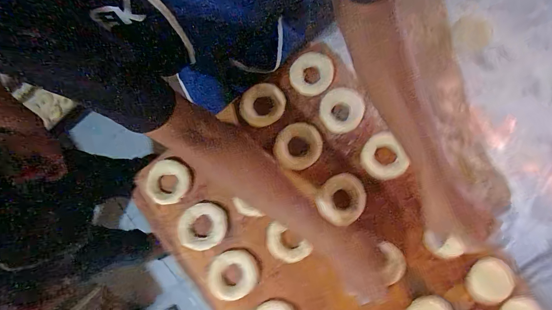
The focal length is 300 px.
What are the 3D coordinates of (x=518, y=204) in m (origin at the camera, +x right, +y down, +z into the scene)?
(0.413, 0.084, 0.507)

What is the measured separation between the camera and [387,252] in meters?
0.47

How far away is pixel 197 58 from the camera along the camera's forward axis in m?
0.52

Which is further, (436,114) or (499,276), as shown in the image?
(436,114)

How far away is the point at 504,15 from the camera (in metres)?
0.56

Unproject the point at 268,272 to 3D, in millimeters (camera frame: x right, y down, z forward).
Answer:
(-12, 195, 500)

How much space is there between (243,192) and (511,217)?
457mm

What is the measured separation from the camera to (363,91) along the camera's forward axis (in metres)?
0.53

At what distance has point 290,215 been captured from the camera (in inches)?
20.22

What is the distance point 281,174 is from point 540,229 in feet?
1.45

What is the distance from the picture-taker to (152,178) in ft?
1.77

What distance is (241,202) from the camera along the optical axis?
521 millimetres

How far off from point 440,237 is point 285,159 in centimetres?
27.7

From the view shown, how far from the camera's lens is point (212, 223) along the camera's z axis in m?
0.52

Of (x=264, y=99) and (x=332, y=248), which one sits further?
(x=264, y=99)

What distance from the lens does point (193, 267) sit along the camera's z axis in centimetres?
52.3

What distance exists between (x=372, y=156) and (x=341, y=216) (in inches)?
4.56

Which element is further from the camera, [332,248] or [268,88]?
[268,88]

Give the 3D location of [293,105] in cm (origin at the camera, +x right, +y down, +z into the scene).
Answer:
(3.0, -8.9, 53.7)

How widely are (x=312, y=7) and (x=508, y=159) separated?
1.430ft

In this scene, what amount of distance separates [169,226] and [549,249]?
0.64m
